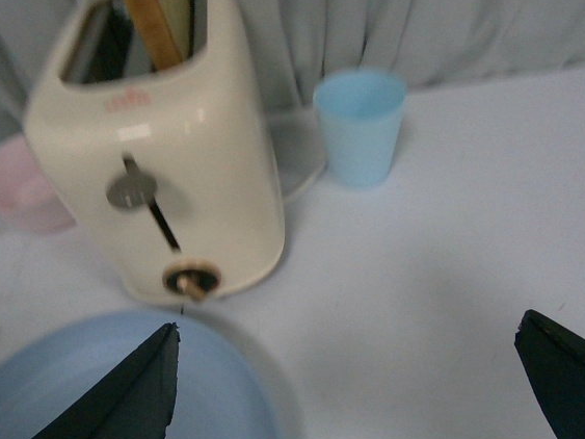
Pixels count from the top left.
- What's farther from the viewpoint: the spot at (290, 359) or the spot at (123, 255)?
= spot at (290, 359)
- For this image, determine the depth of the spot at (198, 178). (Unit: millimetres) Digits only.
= 233
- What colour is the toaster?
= The toaster is cream.
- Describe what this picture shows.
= A toaster with bread in it stands on a white surface with a plate in front of it, a cup and a pink item nearby, and pale curtain-like fabric behind, while dark gripper fingers show at the edges.
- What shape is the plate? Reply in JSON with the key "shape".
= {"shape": "round"}
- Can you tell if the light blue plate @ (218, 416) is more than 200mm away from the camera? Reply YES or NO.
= YES.
